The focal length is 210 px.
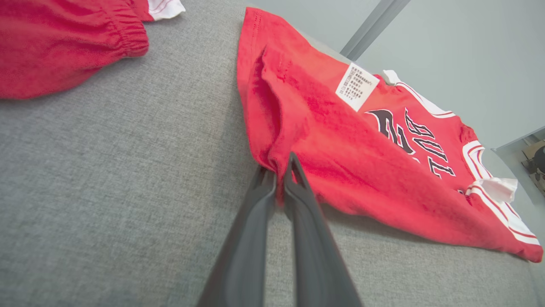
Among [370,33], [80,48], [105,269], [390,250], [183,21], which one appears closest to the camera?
[105,269]

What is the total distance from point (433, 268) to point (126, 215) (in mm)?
221

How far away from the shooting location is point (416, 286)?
0.483 ft

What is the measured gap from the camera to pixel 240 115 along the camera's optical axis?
0.509ft

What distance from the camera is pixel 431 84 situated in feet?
2.357

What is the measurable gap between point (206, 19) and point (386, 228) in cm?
24.7

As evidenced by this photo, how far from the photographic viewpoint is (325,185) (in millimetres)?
141

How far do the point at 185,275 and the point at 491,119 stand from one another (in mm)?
1200

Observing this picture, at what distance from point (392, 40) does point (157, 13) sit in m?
0.678

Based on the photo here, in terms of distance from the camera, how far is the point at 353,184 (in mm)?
156

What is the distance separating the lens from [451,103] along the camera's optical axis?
772 millimetres

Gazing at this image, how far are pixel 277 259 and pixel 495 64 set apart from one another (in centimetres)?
95.1

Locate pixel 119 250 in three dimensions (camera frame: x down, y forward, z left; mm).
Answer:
(46, 89, 68)

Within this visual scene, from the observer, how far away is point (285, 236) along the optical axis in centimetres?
12.5

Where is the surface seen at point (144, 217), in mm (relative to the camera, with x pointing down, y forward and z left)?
(34, 99, 62)

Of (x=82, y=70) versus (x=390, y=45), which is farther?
(x=390, y=45)

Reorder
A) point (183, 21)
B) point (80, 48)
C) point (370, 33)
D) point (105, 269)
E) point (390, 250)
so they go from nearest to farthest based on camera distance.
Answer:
point (105, 269) → point (80, 48) → point (390, 250) → point (183, 21) → point (370, 33)

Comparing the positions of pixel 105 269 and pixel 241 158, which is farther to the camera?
pixel 241 158

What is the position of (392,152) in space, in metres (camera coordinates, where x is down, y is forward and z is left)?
(0.005, 0.164, -0.095)

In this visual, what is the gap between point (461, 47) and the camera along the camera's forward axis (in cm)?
60.8

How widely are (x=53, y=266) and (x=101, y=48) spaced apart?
0.358 ft

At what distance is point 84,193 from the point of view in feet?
0.304

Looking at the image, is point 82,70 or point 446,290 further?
point 446,290
